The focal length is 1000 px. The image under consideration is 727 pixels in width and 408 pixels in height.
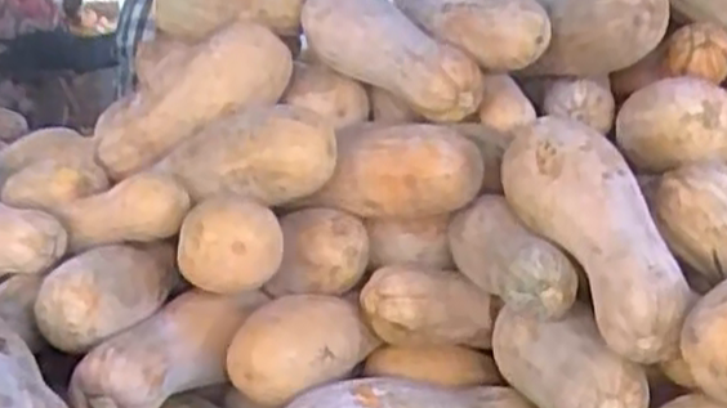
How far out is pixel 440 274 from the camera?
5.120ft

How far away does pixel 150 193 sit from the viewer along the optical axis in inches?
56.32

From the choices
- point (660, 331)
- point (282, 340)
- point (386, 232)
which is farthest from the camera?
point (386, 232)

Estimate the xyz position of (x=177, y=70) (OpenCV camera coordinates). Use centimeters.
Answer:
(-33.9, -24.5, 182.6)

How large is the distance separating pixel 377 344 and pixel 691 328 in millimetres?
512

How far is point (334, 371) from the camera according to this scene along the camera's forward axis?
1.415 metres

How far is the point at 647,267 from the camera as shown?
1269mm

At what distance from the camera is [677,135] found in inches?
67.37

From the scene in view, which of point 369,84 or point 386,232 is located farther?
point 369,84

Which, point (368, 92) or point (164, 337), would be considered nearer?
point (164, 337)

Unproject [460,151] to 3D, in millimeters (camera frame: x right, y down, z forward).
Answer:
(149, -81, 1515)

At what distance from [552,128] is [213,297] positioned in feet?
1.835

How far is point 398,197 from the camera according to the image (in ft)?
5.176

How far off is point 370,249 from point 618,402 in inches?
19.28

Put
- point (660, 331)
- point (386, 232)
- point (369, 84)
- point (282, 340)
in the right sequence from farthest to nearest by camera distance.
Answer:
point (369, 84)
point (386, 232)
point (282, 340)
point (660, 331)

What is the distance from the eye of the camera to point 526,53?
1680 millimetres

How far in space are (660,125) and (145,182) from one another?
0.861m

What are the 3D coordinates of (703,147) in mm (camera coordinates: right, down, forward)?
(596, -100, 1732)

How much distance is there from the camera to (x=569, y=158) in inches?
54.85

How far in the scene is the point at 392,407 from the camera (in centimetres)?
131.4

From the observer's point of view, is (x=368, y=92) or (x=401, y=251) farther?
(x=368, y=92)

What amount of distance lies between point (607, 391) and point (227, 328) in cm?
54.1

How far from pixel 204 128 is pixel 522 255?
0.526 metres
